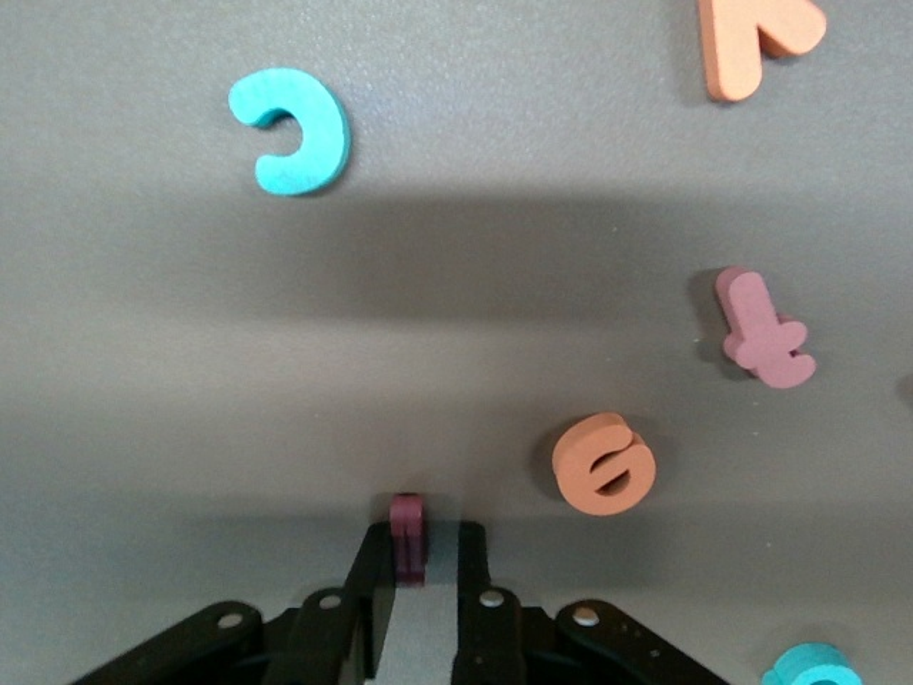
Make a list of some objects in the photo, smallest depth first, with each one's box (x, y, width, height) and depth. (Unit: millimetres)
- orange foam letter: [698, 0, 128, 101]; 108 mm
- blue foam letter: [228, 68, 123, 128]; 111 mm
- orange foam letter: [552, 412, 104, 103]; 143 mm

